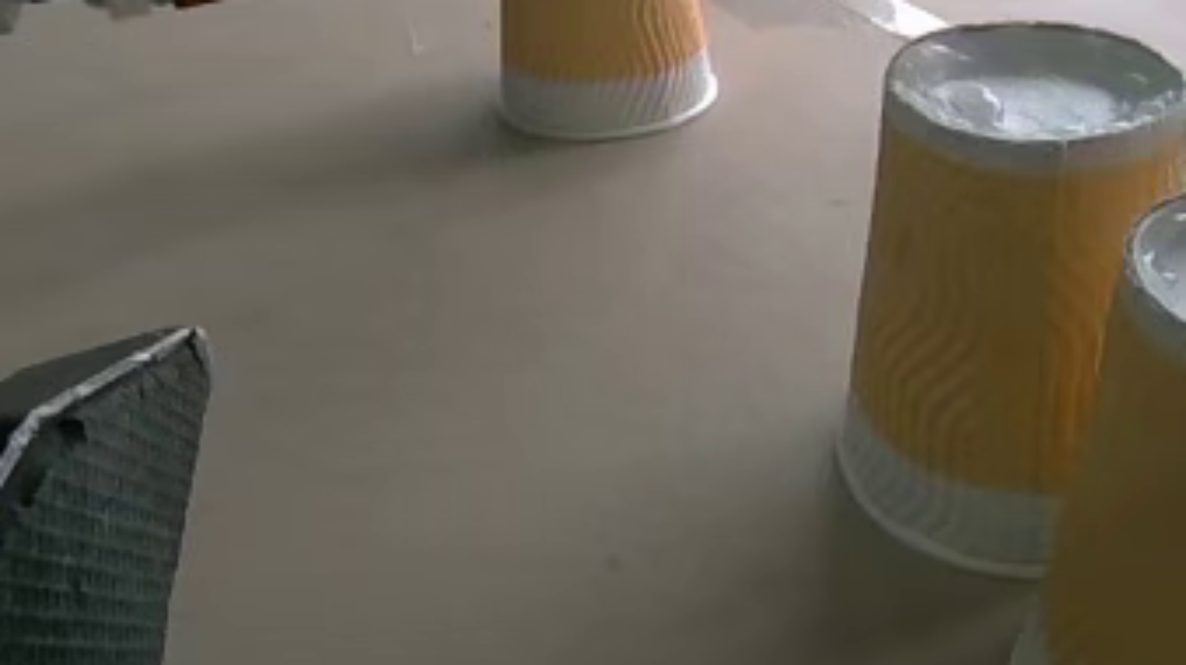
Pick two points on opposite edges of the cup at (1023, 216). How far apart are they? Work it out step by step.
Physical size ≈ 10.2 cm
Edges: (977, 567), (1048, 26)
Apparent size = √((1048 - 977)² + (567 - 26)²) = 546 px
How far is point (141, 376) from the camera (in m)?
0.09
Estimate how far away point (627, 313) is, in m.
0.36
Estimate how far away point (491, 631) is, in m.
0.27
